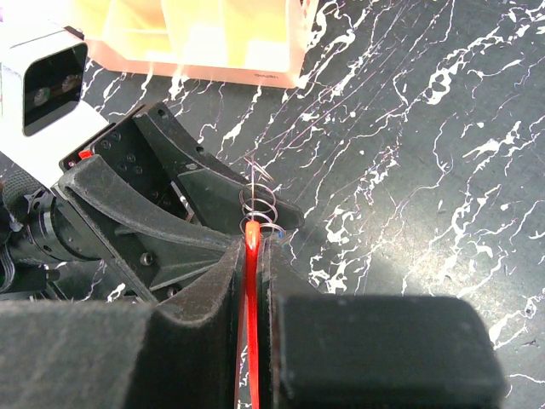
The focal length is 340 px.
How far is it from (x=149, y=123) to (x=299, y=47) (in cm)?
27.4

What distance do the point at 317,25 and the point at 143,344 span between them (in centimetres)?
47.6

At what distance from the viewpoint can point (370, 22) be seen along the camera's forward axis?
411mm

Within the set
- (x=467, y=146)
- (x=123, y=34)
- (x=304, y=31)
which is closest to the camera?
(x=467, y=146)

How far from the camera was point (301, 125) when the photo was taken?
1.376 ft

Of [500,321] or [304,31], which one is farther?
[304,31]

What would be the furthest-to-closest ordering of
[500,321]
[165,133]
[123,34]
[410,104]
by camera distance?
[123,34] > [410,104] > [500,321] > [165,133]

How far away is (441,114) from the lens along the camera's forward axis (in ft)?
1.213

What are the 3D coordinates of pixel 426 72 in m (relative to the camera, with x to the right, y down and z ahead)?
(0.176, -0.156, 0.382)

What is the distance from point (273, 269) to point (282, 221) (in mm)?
117

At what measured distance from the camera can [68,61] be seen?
0.523ft

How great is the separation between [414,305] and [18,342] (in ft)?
0.147

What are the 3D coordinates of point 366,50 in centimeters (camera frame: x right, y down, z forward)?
(11.4, -19.2, 40.8)

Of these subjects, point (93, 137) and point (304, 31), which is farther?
point (304, 31)

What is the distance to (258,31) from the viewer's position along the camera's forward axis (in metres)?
0.429

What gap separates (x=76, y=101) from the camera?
7.26 inches

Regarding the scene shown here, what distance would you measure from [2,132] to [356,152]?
328 mm

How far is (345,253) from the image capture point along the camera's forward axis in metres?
0.380

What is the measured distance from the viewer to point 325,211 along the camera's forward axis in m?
0.394

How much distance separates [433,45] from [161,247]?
380 millimetres

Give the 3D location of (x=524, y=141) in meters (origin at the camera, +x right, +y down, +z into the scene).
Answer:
(0.259, -0.069, 0.341)

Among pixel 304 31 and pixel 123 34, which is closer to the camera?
pixel 304 31

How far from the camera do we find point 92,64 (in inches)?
21.66
